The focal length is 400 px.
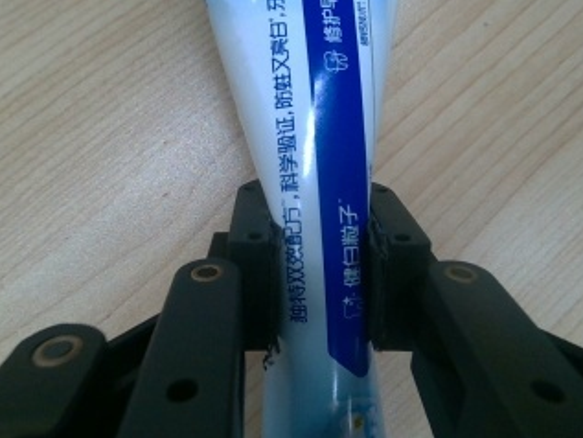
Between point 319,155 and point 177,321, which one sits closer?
point 177,321

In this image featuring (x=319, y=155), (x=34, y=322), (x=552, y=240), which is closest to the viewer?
(x=319, y=155)

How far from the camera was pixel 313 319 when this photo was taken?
83mm

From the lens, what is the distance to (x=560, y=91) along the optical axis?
0.139 m

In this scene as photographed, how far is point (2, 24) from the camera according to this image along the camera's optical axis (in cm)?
11.7

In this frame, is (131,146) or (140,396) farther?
(131,146)

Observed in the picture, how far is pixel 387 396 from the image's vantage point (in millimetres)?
125

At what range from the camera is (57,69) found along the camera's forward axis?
4.67 inches

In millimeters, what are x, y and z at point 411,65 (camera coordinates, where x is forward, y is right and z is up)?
(133, 40, 51)

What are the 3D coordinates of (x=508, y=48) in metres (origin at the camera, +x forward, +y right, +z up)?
(0.137, 0.075, 0.059)

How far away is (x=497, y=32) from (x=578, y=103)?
38 mm

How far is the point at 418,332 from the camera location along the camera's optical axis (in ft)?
0.259

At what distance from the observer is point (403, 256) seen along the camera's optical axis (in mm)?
78

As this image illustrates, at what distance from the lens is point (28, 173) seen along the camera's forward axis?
4.60 inches

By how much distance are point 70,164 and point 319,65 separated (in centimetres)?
8.1

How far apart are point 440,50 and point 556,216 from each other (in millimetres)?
69

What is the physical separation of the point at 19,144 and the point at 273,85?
84 millimetres

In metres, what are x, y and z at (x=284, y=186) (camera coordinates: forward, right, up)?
(0.084, -0.002, 0.007)

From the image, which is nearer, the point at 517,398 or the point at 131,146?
the point at 517,398

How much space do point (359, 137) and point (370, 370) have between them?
49 mm

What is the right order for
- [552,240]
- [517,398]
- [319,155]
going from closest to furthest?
[517,398] < [319,155] < [552,240]

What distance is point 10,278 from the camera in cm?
11.5
